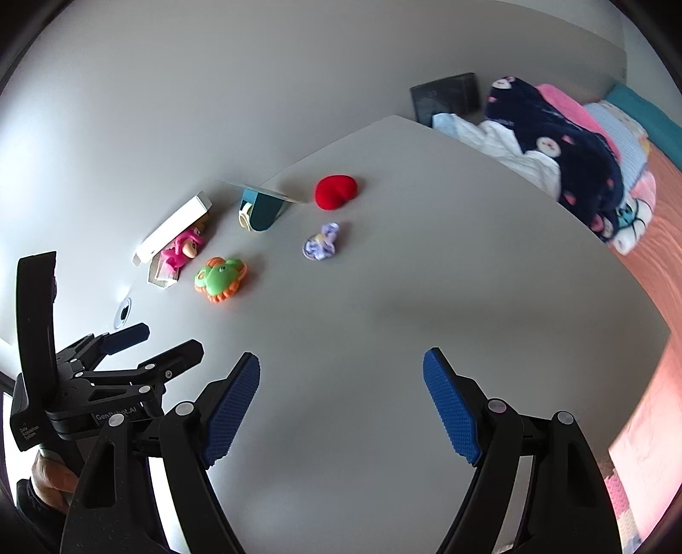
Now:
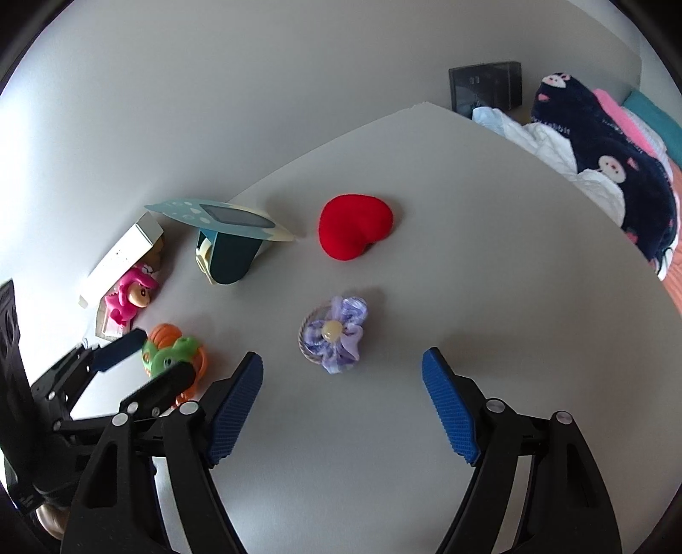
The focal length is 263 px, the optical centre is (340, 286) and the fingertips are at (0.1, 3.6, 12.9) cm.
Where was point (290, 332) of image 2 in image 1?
[297, 251]
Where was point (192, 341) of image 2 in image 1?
[237, 260]
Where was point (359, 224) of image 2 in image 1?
[338, 190]
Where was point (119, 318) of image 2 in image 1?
[173, 264]
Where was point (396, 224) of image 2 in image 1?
[360, 190]
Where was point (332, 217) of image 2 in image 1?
[323, 187]
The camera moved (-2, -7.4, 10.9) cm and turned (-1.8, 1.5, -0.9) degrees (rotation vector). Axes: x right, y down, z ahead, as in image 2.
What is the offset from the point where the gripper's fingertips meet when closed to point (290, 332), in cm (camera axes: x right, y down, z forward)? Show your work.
Same point in image 1: (297, 251)
Lens distortion: small
Corrected for the turn = (297, 251) rotated by (1.8, -1.5, 0.9) degrees = (290, 242)
Shift in y = 242 - 332 = -90 px
Pixels from centre = 242 - 286 = -44 px
Depth = (focal length * move down - pixels from centre * move ahead) / shift = (263 * (-7.4) - (-44) * 10.9) / (-90) = (-1946.2 - (-479.6)) / (-90) = -1466.6 / (-90) = 16.3 cm
Right of the camera = (x - centre x) * depth / focal length = (290 - 340) * 16.3 / 263 = -3.1 cm
Down from the camera = (y - centre y) * depth / focal length = (332 - 286) * 16.3 / 263 = 2.9 cm
From the fingertips = (right, down, depth) - fingertips = (-3.1, 2.9, 16.3) - (0.1, 3.6, 12.9) = (-3.2, -0.7, 3.4) cm
Would the fingertips close on that exact spot? no
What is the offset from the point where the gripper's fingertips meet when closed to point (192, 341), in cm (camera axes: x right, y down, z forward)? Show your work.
Same point in image 1: (237, 260)
Lens distortion: too large to triangulate
Depth: about 14.9 cm
Right of the camera: about -9.6 cm
Down from the camera: about 3.5 cm
From the fingertips = (right, down, depth) - fingertips = (-9.6, 3.5, 14.9) - (0.1, 3.6, 12.9) = (-9.7, -0.1, 2.0) cm
Would the fingertips close on that exact spot? no
